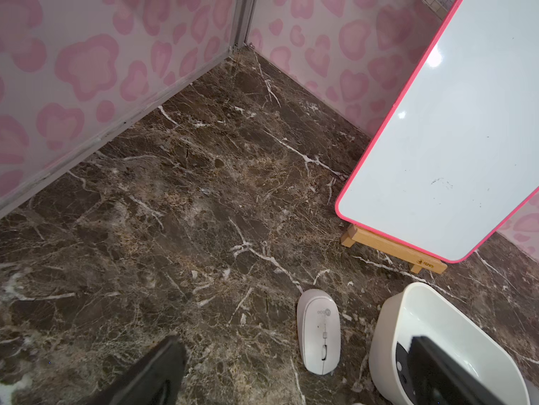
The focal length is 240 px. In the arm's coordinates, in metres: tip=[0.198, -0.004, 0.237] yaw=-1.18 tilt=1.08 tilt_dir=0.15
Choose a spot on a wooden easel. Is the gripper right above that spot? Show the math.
Wooden easel: at (421, 261)
Where the gripper would land: (215, 364)
Error right in the picture ~ 0.304 m
Error up in the picture ~ 0.140 m
Picture right, in the arm's axes = (cos(yaw), sin(yaw)) = (cos(-1.18), sin(-1.18)) = (0.381, -0.925)
Picture up, in the arm's axes = (-sin(yaw), cos(yaw)) = (0.925, 0.381)
Move = error right * picture right + error up * picture up = 0.304 * (0.381, -0.925) + 0.140 * (0.925, 0.381) = (0.245, -0.228) m
Target = tip + move = (0.198, -0.004) + (0.245, -0.228) = (0.443, -0.232) m
Distance to move = sqrt(0.245**2 + (-0.228)**2) = 0.335 m
Lined up (within 0.02 m)? 0.335 >= 0.02, so no
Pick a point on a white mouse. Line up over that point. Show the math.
White mouse: at (317, 308)
Where the gripper would land: (215, 364)
Error right in the picture ~ 0.116 m
Error up in the picture ~ 0.059 m
Picture right, in the arm's axes = (cos(yaw), sin(yaw)) = (cos(-1.18), sin(-1.18)) = (0.381, -0.925)
Picture up, in the arm's axes = (-sin(yaw), cos(yaw)) = (0.925, 0.381)
Move = error right * picture right + error up * picture up = 0.116 * (0.381, -0.925) + 0.059 * (0.925, 0.381) = (0.099, -0.085) m
Target = tip + move = (0.198, -0.004) + (0.099, -0.085) = (0.297, -0.089) m
Distance to move = sqrt(0.099**2 + (-0.085)**2) = 0.130 m
Lined up to begin with (within 0.02 m)? 0.130 >= 0.02, so no
